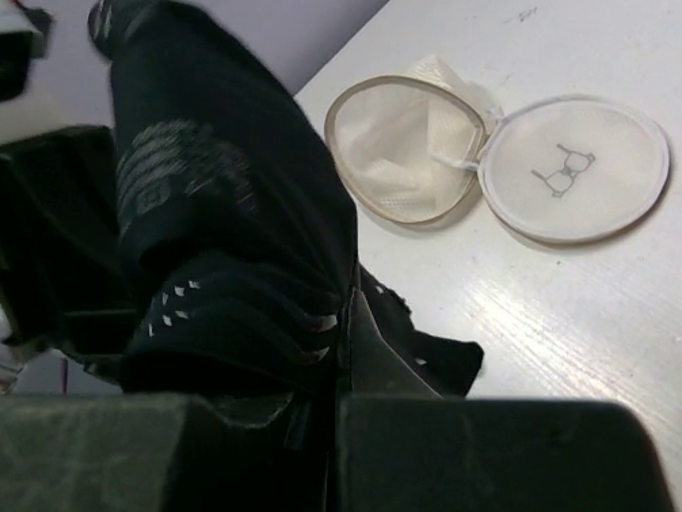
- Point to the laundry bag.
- x=404, y=154
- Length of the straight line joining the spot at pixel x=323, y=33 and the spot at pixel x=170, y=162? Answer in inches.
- Approximately 30.8 inches.
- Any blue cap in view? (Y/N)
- N
